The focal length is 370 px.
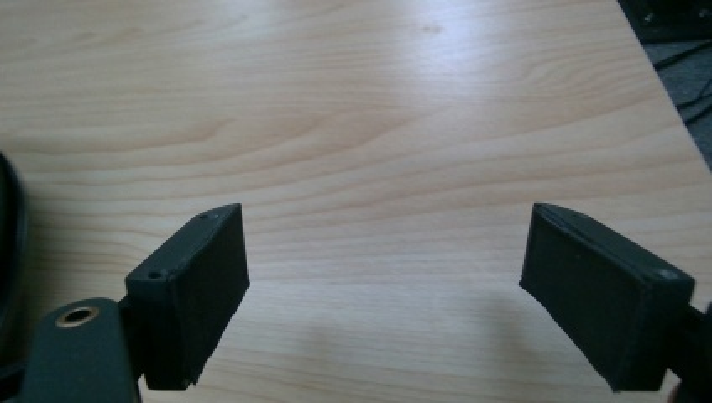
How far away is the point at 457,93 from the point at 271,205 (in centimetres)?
10.0

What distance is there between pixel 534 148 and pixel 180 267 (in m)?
0.14

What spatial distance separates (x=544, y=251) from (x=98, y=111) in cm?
23.7

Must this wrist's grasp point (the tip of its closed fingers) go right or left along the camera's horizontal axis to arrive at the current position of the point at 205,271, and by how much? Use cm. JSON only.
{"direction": "left", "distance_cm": 3.9}

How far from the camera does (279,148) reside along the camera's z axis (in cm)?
17.0

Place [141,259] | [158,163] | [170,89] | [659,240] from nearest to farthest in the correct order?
[659,240] < [141,259] < [158,163] < [170,89]

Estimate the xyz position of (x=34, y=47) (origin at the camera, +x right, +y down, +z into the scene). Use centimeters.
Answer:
(-23.1, -11.0, 26.2)

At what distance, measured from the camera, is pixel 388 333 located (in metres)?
0.12

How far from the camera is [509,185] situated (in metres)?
0.14

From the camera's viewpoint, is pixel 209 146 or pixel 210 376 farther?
pixel 209 146

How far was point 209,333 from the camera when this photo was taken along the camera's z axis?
0.07m

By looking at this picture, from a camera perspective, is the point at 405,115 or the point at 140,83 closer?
the point at 405,115

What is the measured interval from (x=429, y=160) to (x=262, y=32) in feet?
0.47

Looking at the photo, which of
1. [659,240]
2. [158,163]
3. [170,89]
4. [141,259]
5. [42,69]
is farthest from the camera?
[42,69]

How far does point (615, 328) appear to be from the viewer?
65 millimetres

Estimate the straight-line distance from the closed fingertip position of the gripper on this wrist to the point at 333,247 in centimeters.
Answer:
3.3

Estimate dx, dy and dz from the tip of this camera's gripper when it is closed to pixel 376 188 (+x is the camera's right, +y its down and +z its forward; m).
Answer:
(0.000, -0.012, 0.037)

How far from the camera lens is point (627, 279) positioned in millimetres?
63

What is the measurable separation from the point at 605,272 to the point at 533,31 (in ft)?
0.53

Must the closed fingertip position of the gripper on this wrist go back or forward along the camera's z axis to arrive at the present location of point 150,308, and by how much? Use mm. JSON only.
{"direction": "back", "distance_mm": 50}

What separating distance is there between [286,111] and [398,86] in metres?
0.06

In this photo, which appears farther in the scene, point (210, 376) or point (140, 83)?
point (140, 83)

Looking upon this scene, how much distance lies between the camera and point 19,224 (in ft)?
0.43

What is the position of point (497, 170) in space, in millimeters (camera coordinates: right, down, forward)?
(57, -12, 145)

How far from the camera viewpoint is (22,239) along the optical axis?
0.419 feet

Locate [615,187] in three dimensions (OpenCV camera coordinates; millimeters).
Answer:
(95, -5, 133)

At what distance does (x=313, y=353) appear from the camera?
119mm
